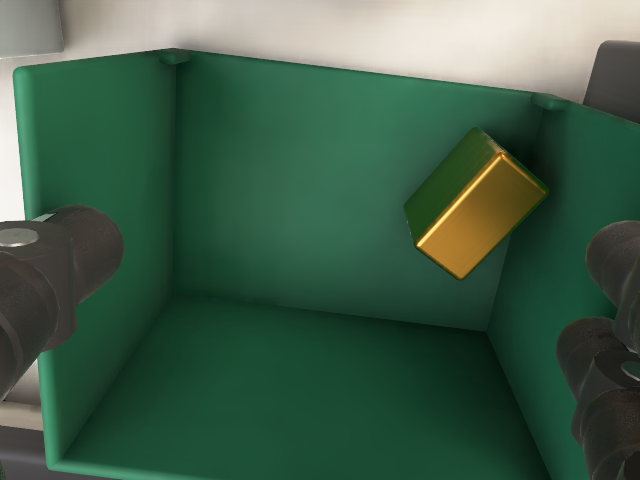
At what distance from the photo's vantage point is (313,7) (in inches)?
9.76

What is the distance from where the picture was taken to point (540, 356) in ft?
0.731

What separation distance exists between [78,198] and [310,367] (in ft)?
0.410

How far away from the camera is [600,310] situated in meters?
0.180

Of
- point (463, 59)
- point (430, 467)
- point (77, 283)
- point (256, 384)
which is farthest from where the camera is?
point (463, 59)

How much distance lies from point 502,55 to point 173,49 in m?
0.148

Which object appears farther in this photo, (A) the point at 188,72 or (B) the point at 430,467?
(A) the point at 188,72

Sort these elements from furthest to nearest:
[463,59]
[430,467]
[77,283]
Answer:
[463,59], [430,467], [77,283]

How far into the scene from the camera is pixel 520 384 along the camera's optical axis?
240 mm

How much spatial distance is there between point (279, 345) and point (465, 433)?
0.092 m

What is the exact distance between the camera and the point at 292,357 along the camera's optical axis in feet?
0.831

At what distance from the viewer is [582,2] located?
0.241 m

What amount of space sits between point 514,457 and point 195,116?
7.91 inches

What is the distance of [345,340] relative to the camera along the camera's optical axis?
272mm

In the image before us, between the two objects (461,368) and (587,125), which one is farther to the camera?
(461,368)

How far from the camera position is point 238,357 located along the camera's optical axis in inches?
9.79

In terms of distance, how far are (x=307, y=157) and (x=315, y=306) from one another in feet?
0.266

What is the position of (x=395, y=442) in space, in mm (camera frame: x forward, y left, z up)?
(209, -29, -76)

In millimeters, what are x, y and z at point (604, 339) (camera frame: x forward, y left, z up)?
(149, -77, -27)

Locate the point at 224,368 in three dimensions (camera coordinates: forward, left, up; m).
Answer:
(0.240, 0.041, -0.056)

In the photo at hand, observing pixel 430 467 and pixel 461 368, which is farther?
pixel 461 368

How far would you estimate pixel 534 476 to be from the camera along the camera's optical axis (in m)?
0.200

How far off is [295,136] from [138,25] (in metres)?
0.088
